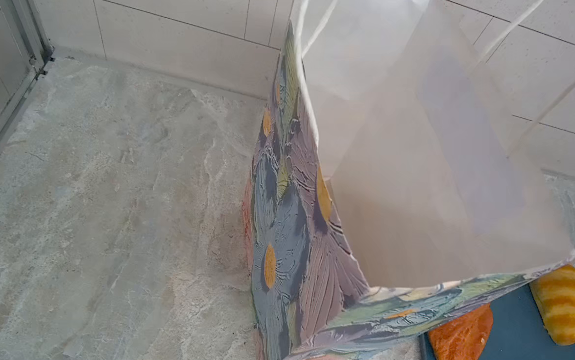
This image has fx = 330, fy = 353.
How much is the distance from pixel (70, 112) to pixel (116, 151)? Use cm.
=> Approximately 8.5 cm.
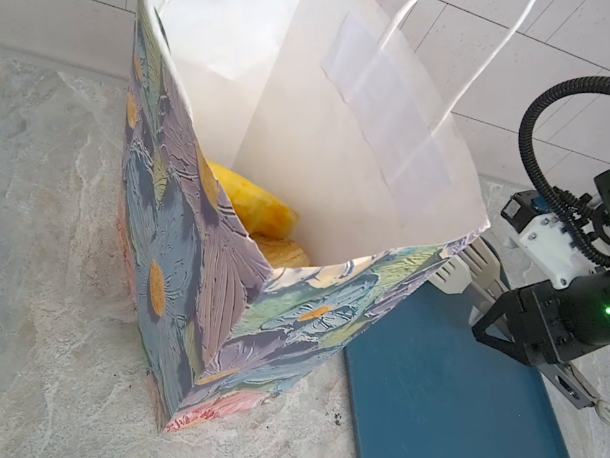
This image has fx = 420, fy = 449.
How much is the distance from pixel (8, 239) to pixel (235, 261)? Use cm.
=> Approximately 32.2 cm.
